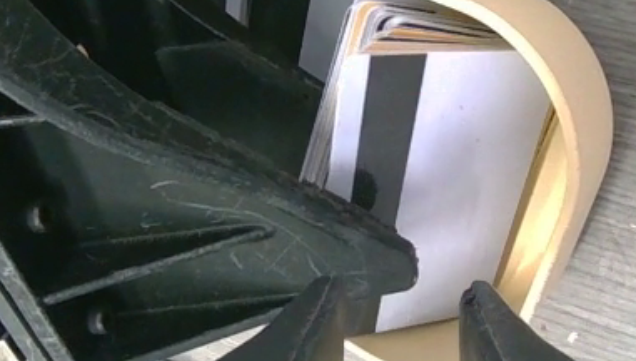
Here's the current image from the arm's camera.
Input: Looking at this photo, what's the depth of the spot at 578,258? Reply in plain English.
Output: Looks like 19.8cm.
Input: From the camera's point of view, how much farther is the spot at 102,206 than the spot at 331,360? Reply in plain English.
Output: Something like 4.1cm.
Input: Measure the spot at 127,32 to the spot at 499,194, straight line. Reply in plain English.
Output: My estimate is 10.0cm.
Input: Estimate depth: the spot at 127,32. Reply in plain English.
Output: Around 18.0cm.
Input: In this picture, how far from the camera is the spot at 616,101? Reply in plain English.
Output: 17.8cm from the camera.
